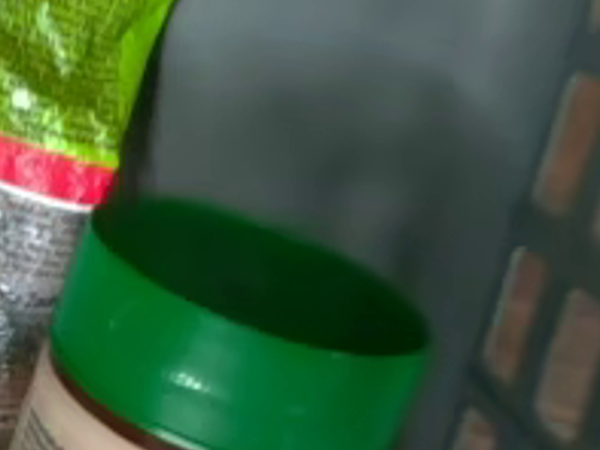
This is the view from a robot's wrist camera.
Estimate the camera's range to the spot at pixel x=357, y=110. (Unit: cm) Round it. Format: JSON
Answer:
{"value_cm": 21}
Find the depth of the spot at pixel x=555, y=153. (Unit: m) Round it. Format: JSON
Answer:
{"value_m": 0.20}
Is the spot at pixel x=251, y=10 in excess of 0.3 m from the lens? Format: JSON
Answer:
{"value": false}
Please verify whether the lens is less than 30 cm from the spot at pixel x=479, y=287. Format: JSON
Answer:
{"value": true}
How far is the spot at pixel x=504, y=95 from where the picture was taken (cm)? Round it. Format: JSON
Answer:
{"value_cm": 20}
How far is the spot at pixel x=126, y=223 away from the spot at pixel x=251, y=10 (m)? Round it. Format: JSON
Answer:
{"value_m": 0.05}
